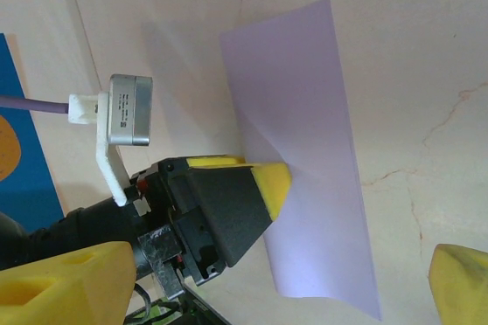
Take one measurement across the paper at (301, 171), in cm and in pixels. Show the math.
Actual size ≈ 20.2 cm
Edge pixels: (274, 18), (323, 296)
Size in pixels = sqrt((323 - 274)^2 + (296 - 18)^2) = 282 px
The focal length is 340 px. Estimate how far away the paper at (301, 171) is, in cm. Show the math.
Distance from the camera = focal length * actual size / size in pixels = 340 * 20.2 / 282 = 24.4 cm
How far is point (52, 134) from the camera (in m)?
0.675
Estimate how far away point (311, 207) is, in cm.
23.9
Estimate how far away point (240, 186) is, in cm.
20.1
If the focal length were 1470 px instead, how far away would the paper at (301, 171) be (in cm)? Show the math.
Distance from the camera = focal length * actual size / size in pixels = 1470 * 20.2 / 282 = 105.3 cm
